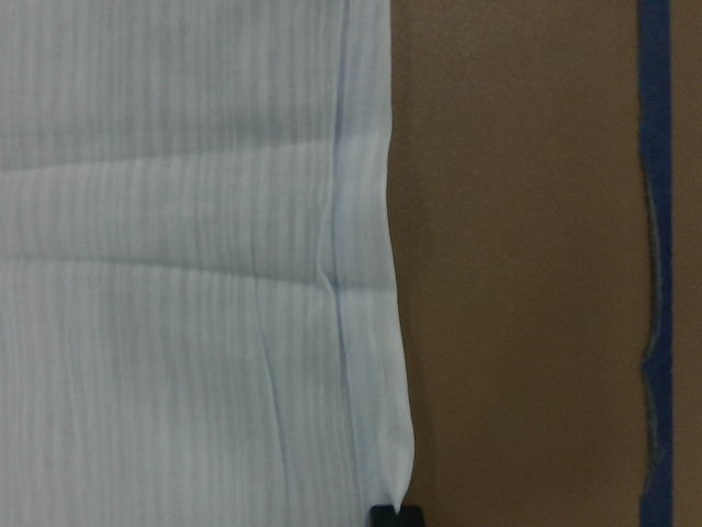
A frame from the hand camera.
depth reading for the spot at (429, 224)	15 cm
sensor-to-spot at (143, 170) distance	16 cm
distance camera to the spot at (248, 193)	16 cm
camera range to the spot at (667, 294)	15 cm
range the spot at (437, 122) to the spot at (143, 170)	9 cm
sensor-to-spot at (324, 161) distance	15 cm
